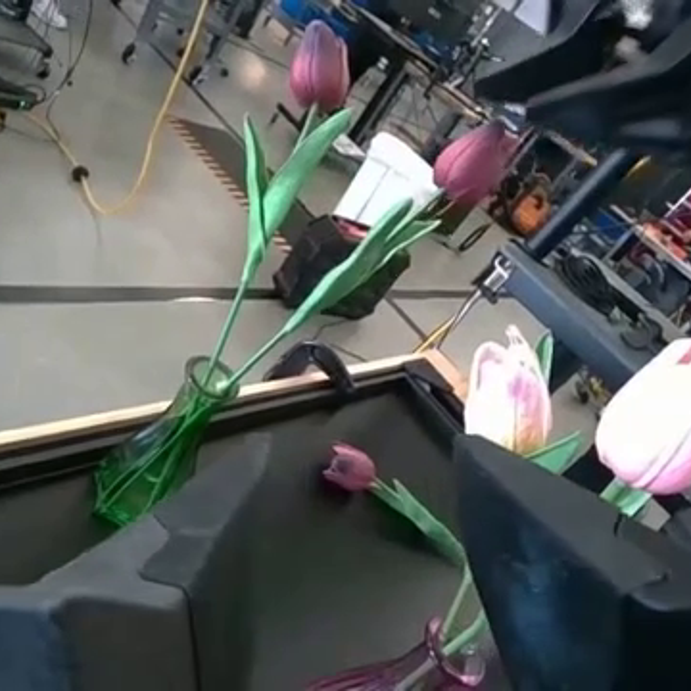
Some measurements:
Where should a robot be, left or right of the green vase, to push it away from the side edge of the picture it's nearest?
left
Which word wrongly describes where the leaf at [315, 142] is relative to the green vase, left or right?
left
